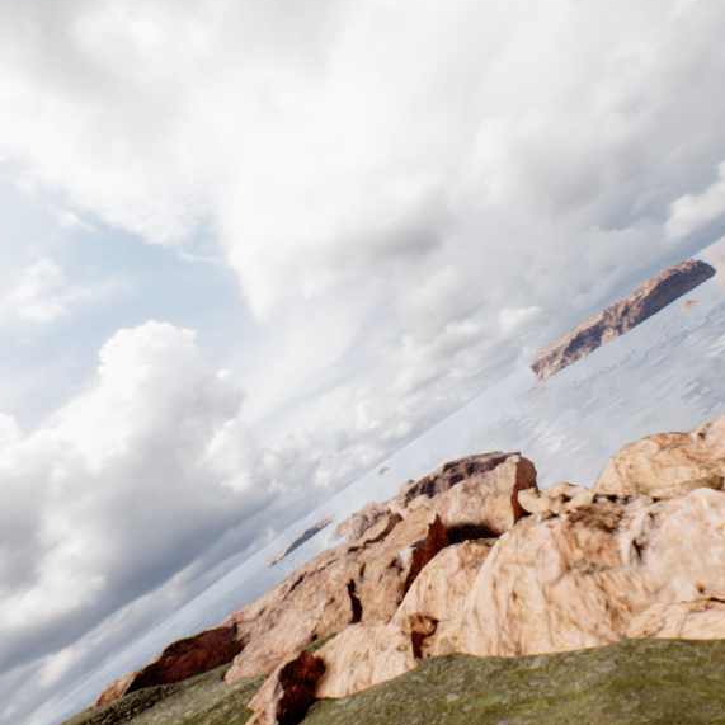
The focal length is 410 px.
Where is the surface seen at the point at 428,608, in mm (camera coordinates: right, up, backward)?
(5901, -21966, -35753)

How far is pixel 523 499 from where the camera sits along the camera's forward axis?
6734cm

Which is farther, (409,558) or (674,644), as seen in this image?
(409,558)

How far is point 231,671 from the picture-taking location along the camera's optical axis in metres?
53.6

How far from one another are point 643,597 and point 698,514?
497 cm

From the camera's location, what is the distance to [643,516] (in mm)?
22081

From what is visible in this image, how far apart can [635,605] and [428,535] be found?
42453 mm

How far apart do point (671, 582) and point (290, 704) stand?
28436 mm

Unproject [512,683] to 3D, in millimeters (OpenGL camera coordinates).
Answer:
(7296, -15648, -19464)

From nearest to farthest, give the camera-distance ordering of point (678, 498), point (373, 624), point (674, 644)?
point (674, 644) → point (678, 498) → point (373, 624)

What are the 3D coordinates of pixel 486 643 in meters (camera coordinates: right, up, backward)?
(7.58, -17.10, -24.38)

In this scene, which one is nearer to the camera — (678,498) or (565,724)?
(565,724)

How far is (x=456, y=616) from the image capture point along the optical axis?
1148 inches

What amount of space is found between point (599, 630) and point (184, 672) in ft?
242

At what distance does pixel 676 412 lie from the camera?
7388cm

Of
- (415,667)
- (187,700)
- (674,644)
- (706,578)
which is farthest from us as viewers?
(187,700)

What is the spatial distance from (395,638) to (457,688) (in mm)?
10434

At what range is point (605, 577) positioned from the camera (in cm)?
2125

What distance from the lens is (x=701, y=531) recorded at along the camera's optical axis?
1964 centimetres

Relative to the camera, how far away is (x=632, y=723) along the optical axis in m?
12.4

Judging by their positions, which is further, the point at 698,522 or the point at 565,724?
the point at 698,522

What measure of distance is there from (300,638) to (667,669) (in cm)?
4902

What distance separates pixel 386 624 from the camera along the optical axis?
1323 inches
